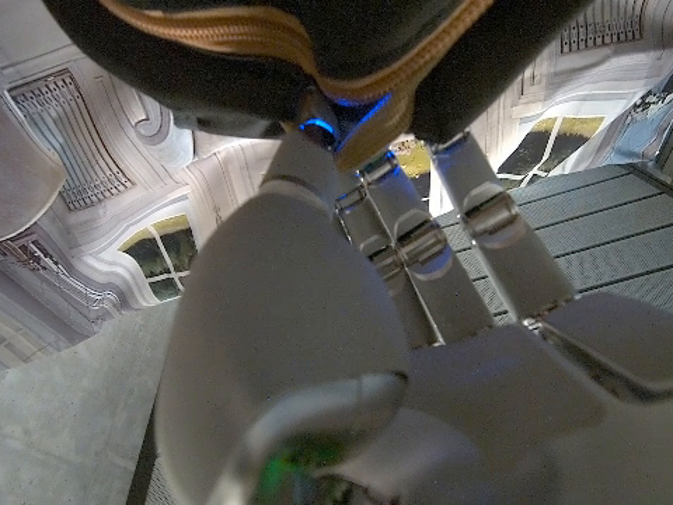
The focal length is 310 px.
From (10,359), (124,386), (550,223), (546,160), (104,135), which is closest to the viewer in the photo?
(104,135)

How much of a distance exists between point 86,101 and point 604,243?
6.449ft

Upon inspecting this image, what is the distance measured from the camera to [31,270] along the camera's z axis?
0.657 metres

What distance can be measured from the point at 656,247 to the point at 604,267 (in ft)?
0.881

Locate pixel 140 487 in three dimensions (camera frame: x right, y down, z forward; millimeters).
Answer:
(-754, 834, 1167)

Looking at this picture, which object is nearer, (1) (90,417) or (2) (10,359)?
(2) (10,359)

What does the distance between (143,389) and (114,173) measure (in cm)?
118.1

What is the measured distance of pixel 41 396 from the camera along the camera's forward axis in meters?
0.968

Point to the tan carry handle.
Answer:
[309,56]

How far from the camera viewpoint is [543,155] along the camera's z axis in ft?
2.291

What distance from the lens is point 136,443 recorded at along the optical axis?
1.263 metres

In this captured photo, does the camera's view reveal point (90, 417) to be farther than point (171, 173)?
Yes

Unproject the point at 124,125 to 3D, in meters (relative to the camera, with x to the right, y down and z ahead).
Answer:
(-0.354, -0.193, 0.531)

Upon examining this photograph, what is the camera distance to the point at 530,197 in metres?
1.829

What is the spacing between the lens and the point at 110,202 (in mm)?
593

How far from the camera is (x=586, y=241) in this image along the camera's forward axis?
4.970 ft

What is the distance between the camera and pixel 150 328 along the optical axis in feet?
5.084

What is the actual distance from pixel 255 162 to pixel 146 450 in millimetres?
1271
